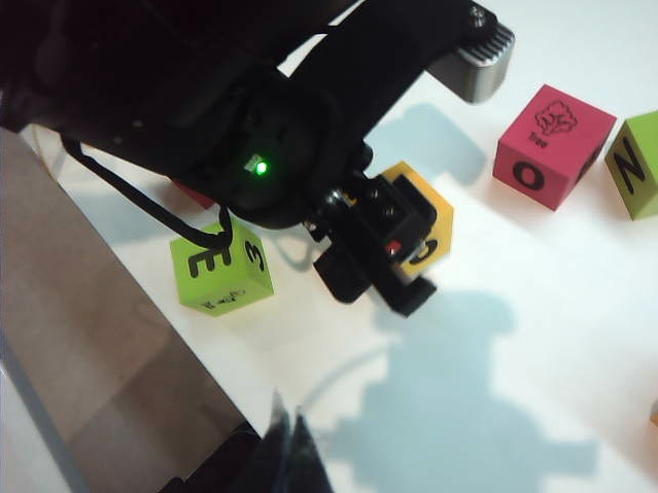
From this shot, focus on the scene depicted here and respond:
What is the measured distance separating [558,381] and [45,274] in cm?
148.8

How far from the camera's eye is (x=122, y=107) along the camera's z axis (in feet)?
0.407

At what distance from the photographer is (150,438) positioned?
1159 mm

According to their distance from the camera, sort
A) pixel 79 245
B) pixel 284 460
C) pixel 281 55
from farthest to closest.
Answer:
pixel 79 245, pixel 281 55, pixel 284 460

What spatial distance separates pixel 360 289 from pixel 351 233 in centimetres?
2.9

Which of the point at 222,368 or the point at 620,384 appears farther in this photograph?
the point at 222,368

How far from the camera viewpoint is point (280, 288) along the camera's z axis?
36.0cm

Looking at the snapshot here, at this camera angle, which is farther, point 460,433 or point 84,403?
point 84,403

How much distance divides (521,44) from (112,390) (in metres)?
1.232

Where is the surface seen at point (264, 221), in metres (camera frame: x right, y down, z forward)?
(-0.027, -0.010, 0.197)

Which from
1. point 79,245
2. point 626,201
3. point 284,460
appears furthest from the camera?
point 79,245

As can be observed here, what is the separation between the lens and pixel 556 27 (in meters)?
0.373

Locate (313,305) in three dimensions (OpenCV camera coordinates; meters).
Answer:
(-0.011, 0.044, 0.349)

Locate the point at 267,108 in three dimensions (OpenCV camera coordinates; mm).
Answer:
(-22, -49, 165)

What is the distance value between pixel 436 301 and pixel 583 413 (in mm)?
110

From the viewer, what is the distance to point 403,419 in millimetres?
307

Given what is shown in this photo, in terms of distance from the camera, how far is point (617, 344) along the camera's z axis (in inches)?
11.41

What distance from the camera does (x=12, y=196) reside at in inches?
61.10

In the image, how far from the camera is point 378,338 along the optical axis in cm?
32.9

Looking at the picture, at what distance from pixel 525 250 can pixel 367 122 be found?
19.2 centimetres

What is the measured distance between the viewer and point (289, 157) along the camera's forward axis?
17.5cm

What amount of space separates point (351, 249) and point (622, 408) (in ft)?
0.698

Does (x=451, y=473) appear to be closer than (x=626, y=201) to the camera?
Yes
